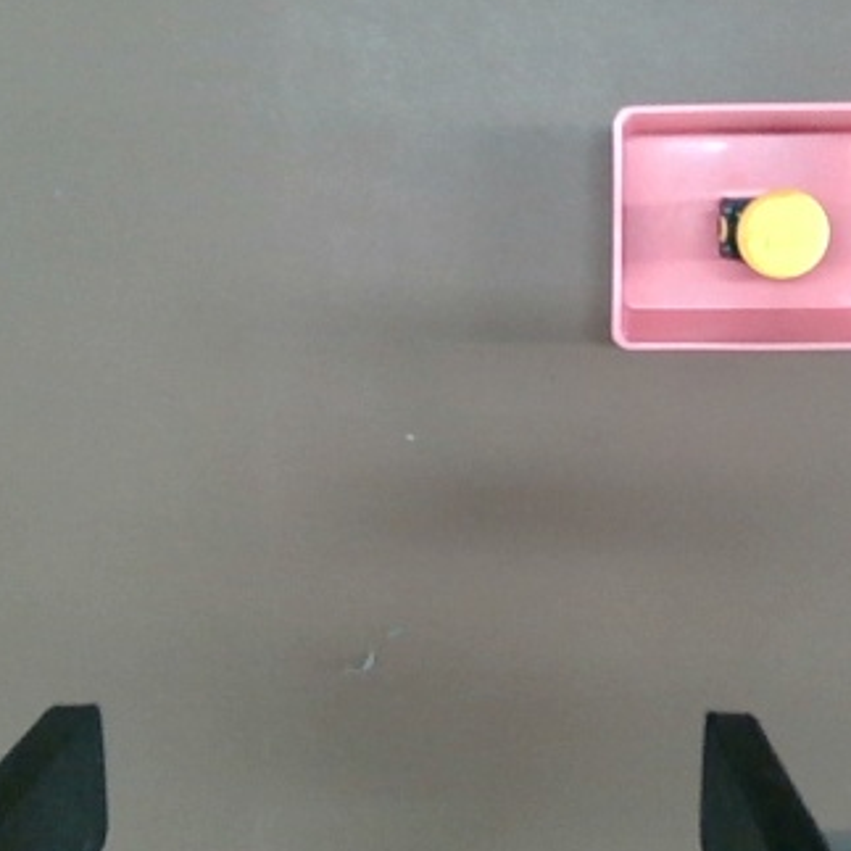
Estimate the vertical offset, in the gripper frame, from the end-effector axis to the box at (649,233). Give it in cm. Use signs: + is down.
-8.6
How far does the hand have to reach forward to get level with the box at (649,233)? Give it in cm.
37.6
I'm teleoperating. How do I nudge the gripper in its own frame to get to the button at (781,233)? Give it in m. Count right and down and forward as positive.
[+0.144, -0.085, +0.289]
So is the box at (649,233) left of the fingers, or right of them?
right
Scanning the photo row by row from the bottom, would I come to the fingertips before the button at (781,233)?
Yes.
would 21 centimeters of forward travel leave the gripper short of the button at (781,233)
Yes.
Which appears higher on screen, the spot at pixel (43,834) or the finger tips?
The finger tips.
